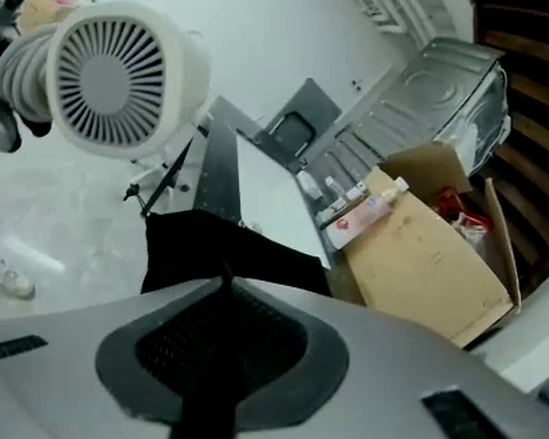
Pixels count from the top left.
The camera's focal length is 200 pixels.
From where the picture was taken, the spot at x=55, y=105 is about 1.9 in away.
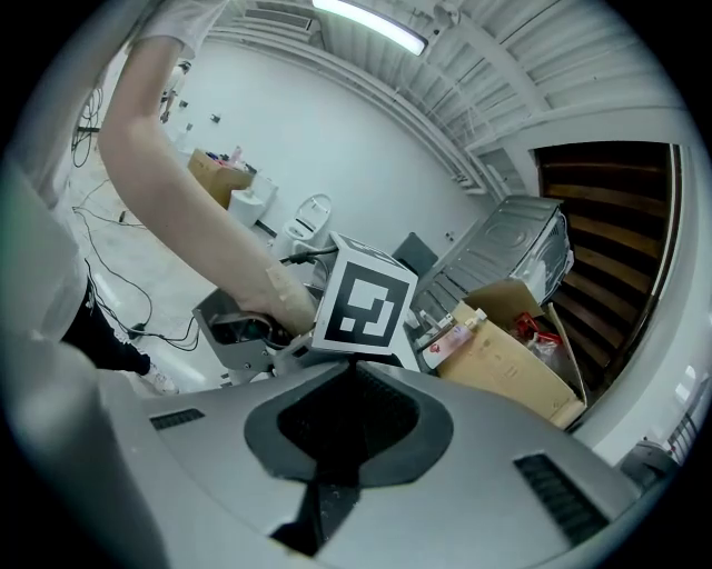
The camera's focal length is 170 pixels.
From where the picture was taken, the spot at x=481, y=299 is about 23.7 in away.
